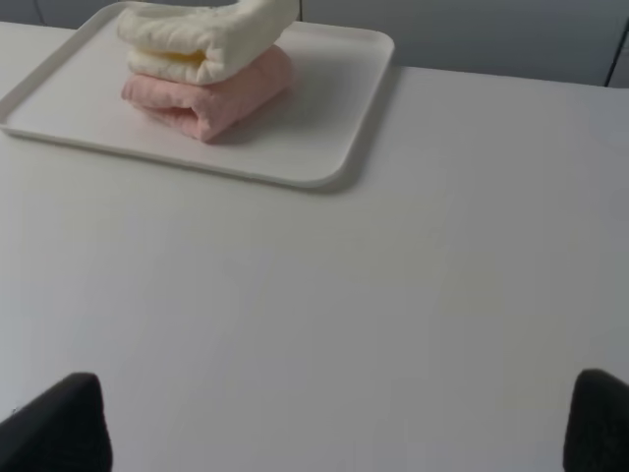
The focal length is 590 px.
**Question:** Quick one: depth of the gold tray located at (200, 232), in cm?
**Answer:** can't see any gold tray

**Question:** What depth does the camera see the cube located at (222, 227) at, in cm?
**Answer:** not visible

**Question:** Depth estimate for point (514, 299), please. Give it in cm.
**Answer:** 43

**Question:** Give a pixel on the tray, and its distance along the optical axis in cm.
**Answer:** (325, 118), 60 centimeters

